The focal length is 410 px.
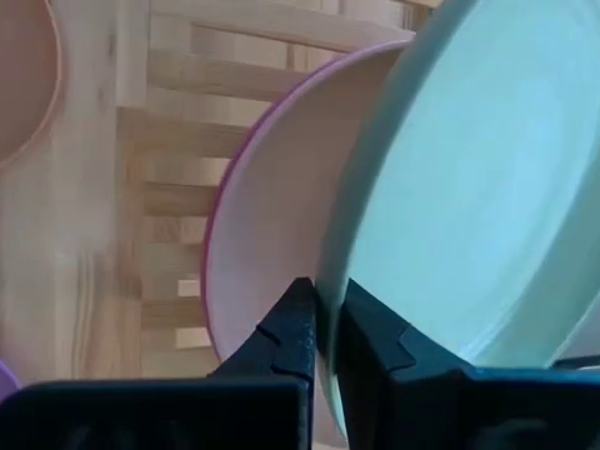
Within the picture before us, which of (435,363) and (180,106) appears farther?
(180,106)

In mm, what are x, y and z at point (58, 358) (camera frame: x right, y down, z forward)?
(-206, 113, 332)

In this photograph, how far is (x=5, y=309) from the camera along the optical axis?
309 mm

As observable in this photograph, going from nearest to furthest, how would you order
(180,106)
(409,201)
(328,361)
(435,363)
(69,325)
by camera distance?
(435,363), (328,361), (409,201), (180,106), (69,325)

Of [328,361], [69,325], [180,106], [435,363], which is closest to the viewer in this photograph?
[435,363]

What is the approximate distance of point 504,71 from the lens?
0.400 ft

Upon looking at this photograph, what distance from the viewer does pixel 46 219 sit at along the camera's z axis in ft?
1.008

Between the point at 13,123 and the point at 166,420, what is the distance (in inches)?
13.05

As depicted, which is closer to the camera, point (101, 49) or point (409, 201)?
point (409, 201)

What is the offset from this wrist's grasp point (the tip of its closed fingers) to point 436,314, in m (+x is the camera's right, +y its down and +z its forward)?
(0.044, 0.014, 0.041)

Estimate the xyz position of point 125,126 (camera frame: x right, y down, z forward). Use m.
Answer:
(-0.138, -0.078, 0.314)

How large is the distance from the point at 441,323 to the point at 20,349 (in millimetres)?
334

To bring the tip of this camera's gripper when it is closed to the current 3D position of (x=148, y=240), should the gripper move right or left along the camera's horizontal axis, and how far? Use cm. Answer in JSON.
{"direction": "left", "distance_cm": 7.3}

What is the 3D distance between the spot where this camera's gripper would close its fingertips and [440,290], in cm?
5.9

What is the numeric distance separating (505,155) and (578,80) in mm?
41

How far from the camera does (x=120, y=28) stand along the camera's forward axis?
0.980 ft

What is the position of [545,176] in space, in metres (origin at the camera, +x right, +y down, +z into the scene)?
(0.096, -0.019, 0.162)

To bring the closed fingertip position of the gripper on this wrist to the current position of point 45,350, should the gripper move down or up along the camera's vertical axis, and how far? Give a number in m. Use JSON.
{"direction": "down", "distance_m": 0.086}

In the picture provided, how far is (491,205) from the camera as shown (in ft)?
0.483

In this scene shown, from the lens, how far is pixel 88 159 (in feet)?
1.015

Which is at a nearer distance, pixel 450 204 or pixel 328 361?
pixel 328 361

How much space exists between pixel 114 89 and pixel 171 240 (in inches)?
7.44

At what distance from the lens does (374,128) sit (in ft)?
0.282

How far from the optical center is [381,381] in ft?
0.208

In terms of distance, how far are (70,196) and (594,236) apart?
1.109 ft

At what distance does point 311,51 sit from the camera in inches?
7.35

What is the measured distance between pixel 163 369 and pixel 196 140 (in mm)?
110
